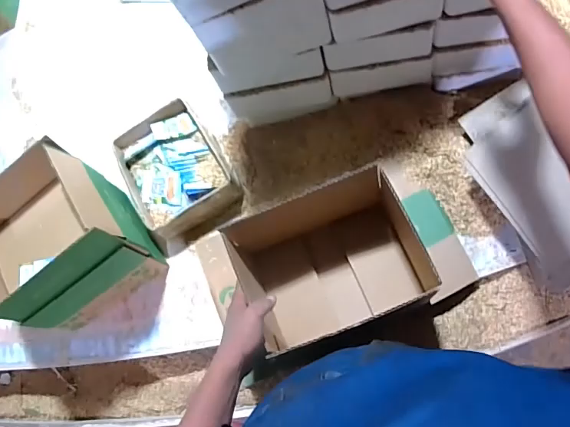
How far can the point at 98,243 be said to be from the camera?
0.651 meters

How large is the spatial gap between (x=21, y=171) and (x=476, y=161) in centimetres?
73.8

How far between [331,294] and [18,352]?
0.663 m

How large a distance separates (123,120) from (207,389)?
63.0 cm

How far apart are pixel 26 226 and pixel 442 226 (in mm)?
726

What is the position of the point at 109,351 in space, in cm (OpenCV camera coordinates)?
(-32.4, 26.7, 82.2)

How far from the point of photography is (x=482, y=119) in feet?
2.473

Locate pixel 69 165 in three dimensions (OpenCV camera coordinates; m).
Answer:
(-0.342, -0.072, 0.694)

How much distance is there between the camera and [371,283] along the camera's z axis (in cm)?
75.7

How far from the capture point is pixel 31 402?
0.920 meters

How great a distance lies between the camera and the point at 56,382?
0.958m

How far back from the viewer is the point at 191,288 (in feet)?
2.767

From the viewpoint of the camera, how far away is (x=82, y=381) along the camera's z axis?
0.960 meters

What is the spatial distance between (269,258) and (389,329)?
237 mm

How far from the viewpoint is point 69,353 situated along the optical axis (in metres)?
0.829

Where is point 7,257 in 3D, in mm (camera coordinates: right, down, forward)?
(-487, 91, 732)

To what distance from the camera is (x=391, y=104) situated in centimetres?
81.3
